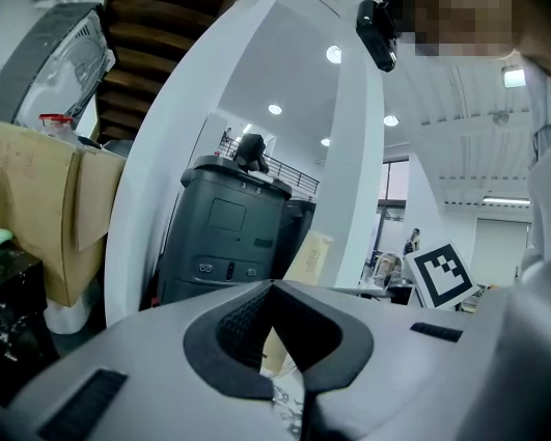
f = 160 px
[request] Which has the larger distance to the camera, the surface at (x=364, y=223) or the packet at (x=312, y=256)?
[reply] surface at (x=364, y=223)
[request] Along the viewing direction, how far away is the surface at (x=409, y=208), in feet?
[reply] 14.9
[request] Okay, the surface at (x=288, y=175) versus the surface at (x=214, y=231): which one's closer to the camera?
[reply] surface at (x=214, y=231)
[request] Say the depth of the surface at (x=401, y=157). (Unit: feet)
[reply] 15.9
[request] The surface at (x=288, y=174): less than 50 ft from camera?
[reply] Yep
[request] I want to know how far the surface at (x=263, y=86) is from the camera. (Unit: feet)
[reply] 14.0
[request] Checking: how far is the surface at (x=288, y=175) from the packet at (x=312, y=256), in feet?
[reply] 24.3
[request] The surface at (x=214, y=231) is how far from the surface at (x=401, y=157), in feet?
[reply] 23.2
